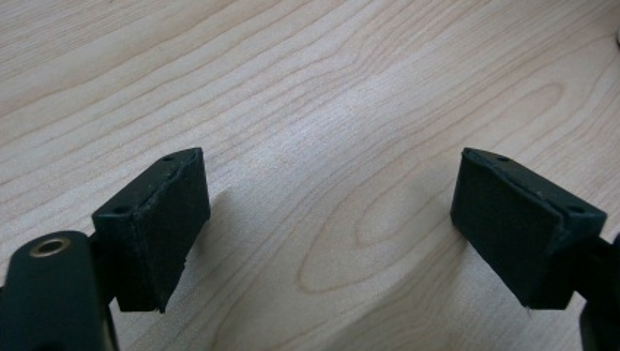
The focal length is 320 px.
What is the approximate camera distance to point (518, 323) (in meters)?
0.089

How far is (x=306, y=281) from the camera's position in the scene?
0.306ft

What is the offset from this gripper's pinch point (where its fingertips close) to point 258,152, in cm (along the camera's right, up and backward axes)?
(-2.3, 0.3, -0.3)

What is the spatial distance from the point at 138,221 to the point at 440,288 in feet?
0.269

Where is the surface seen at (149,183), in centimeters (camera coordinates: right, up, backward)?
(-3.6, -0.2, -7.2)

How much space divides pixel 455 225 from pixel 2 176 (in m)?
0.149

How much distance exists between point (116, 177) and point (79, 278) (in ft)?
0.196

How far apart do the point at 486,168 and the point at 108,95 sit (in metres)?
0.129

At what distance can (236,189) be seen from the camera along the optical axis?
10.5cm

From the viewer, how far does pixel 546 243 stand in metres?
0.063

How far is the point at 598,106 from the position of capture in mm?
121

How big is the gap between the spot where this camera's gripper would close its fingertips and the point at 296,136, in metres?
0.014

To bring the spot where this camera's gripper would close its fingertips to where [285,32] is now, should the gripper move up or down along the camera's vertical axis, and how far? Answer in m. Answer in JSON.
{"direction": "up", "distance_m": 0.056}

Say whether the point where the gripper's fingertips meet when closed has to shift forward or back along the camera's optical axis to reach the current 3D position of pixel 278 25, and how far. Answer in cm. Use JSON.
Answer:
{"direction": "forward", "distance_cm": 2.8}

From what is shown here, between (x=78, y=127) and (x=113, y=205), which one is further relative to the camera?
(x=78, y=127)

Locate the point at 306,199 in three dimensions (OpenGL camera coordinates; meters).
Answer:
(-0.001, -0.008, -0.104)

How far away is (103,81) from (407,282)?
0.131 m

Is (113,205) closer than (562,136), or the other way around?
(113,205)

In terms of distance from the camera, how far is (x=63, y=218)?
0.099 metres

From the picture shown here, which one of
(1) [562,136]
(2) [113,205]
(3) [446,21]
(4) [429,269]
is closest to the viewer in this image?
(2) [113,205]

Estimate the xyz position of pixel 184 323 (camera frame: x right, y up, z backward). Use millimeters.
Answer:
(-35, -41, -88)

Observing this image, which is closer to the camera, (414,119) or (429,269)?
(429,269)

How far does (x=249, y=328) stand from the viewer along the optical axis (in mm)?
88

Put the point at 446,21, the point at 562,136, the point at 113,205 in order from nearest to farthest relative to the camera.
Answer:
1. the point at 113,205
2. the point at 562,136
3. the point at 446,21

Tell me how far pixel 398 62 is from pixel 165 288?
0.114 meters

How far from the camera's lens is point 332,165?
10.9 cm

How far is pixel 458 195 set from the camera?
91 millimetres
